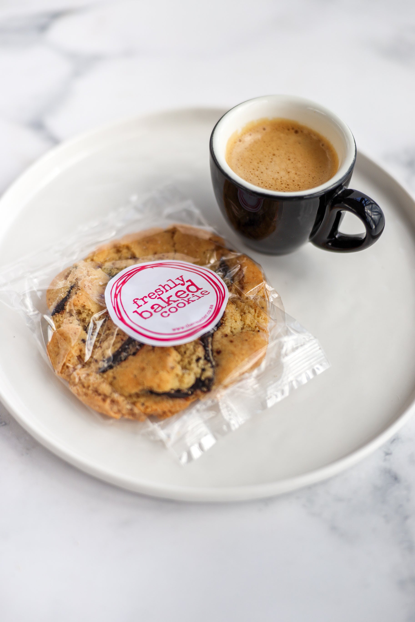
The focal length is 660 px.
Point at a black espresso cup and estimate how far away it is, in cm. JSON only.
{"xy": [299, 207], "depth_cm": 28.2}
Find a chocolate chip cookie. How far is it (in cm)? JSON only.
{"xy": [142, 364], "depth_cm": 26.9}
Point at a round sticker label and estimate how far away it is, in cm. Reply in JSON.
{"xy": [166, 301], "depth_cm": 28.4}
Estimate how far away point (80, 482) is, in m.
0.27
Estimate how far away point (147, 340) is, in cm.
27.3
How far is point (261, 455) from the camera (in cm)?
26.5
